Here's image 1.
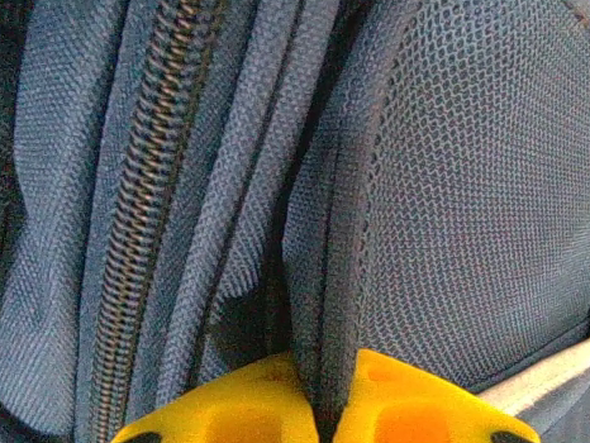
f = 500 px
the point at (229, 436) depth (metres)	0.072
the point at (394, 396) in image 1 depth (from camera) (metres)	0.073
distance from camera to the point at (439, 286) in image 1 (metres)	0.118
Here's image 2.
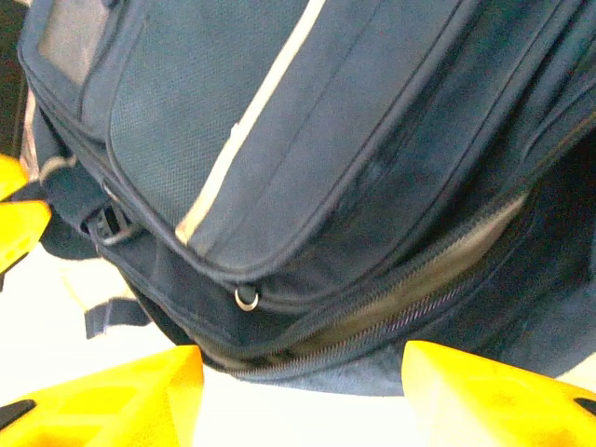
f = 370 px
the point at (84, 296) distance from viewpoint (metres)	0.331
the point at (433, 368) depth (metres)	0.075
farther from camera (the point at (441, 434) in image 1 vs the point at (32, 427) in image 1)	point at (32, 427) in image 1
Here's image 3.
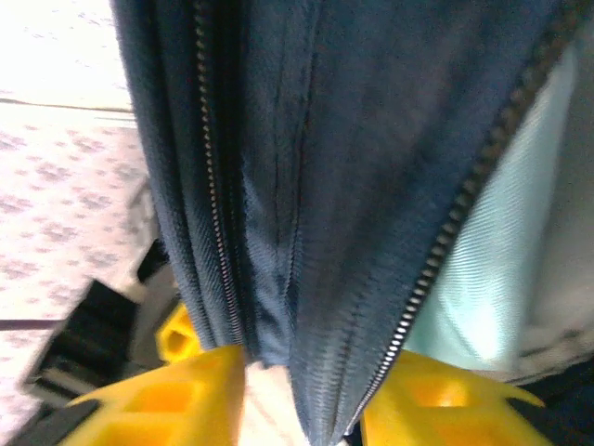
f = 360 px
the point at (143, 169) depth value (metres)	0.775
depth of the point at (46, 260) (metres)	0.649
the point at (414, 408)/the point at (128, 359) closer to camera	point at (414, 408)
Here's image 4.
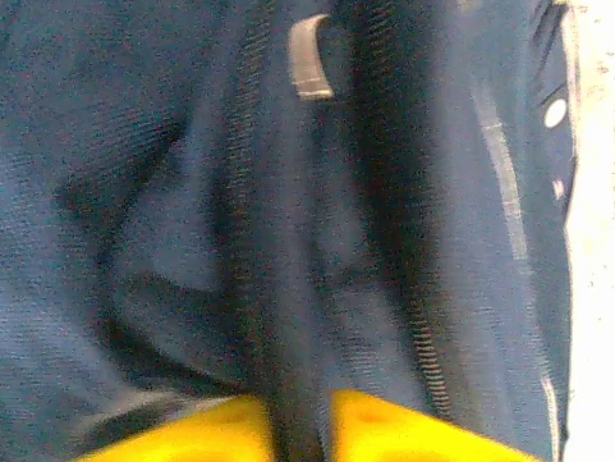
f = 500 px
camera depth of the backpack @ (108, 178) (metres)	0.093
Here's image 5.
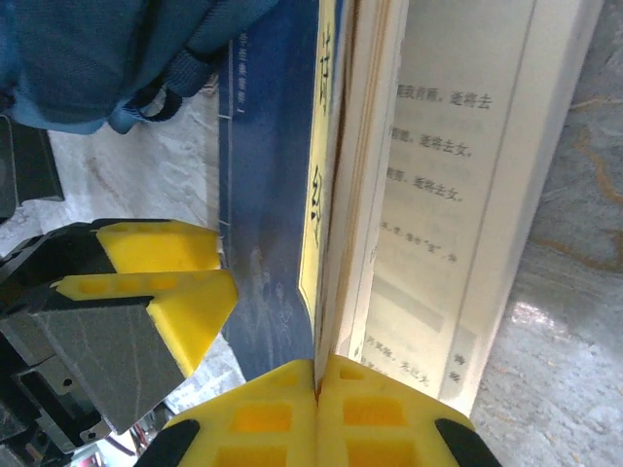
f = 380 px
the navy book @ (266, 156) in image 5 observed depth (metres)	0.155
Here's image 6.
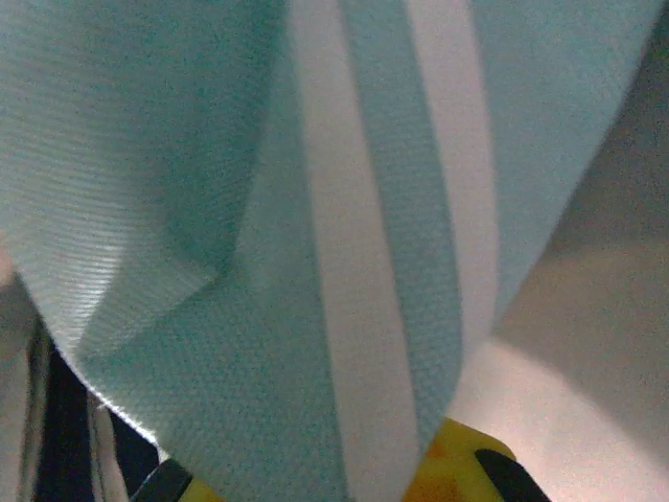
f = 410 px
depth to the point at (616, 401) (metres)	0.120
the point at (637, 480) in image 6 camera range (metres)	0.121
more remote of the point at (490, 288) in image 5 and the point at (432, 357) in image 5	point at (432, 357) in image 5
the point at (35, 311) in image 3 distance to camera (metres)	0.627
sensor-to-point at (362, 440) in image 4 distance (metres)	0.070
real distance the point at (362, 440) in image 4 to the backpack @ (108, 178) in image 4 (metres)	0.064
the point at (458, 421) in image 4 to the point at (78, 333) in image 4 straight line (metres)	0.084
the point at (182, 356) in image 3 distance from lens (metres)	0.163
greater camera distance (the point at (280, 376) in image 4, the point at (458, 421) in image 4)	point at (458, 421) in image 4
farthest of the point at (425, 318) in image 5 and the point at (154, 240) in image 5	point at (154, 240) in image 5
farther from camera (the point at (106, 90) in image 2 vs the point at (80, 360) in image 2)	point at (80, 360) in image 2
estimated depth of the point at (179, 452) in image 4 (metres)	0.070
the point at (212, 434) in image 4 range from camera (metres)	0.073
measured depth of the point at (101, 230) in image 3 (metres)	0.708
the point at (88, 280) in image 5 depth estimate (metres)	0.127
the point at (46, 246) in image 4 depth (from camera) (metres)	0.090
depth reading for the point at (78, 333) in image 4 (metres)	0.092
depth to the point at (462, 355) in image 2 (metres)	0.082
